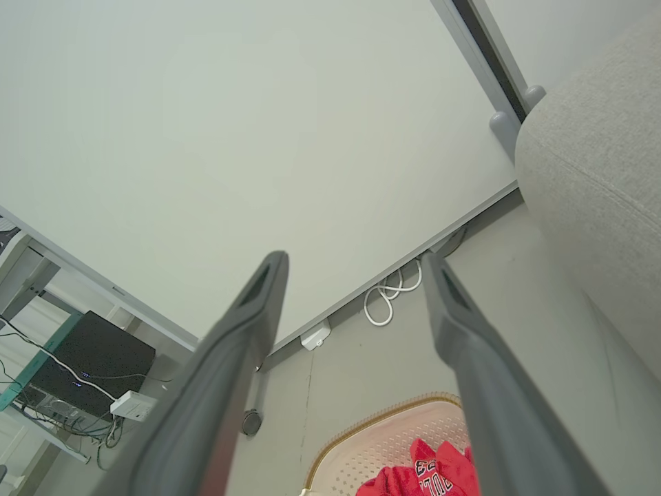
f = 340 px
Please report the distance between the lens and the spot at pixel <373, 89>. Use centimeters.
63.5 cm from the camera.
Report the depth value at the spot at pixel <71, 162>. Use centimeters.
72.0 cm from the camera.
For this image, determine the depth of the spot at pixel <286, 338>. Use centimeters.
Close to 98.9 cm.
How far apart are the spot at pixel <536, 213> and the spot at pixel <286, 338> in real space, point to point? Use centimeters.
My estimate is 76.4 cm.
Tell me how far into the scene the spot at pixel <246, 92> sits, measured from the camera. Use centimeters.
64.2 cm.
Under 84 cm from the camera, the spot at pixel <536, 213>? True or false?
True
